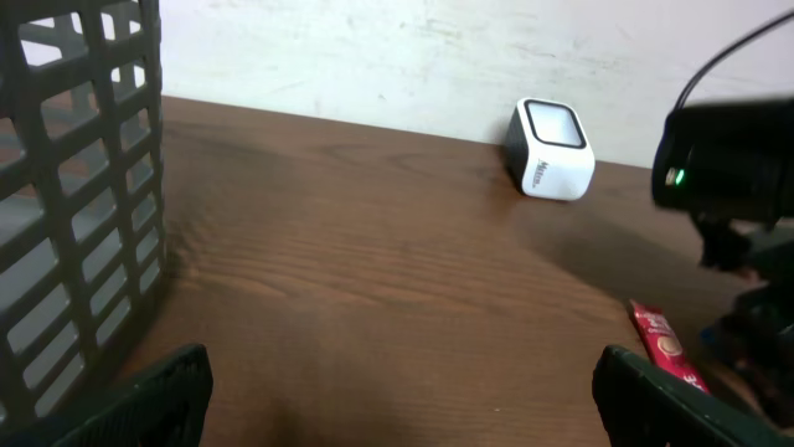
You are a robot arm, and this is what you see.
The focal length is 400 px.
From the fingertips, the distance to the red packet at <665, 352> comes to 307 millimeters.
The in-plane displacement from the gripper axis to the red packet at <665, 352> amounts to 208 millimeters to the right and 154 millimeters down.
